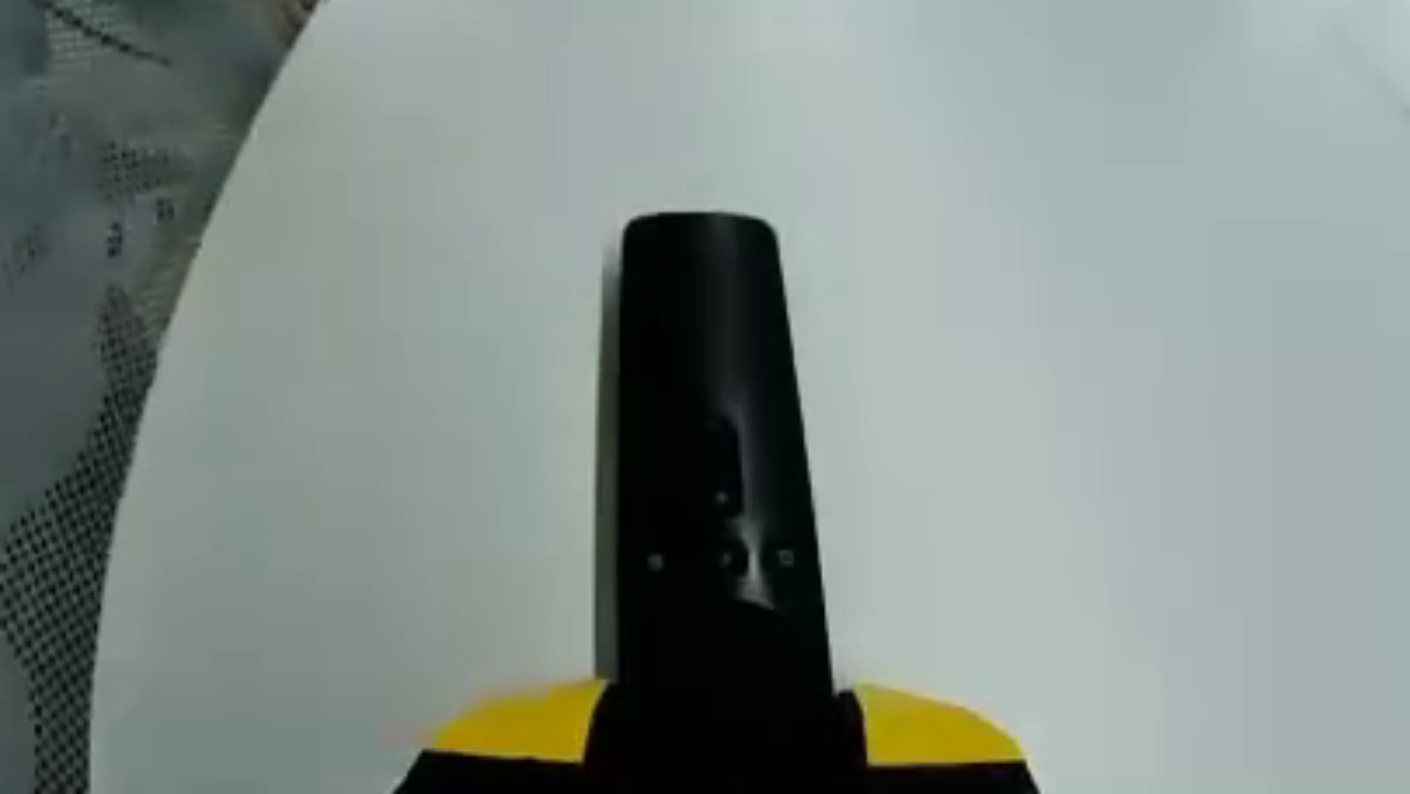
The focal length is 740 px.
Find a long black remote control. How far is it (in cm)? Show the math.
Pixel: (718, 562)
Edges: (617, 576), (819, 576)
Apparent span = 819 - 617 = 202 px
Real span ≈ 3.5 cm
Distance from the camera = focal length * real span / apparent span = 740 * 3.5 / 202 = 12.8 cm
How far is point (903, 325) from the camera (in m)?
0.17
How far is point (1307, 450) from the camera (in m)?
0.15
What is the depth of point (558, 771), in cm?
7.8
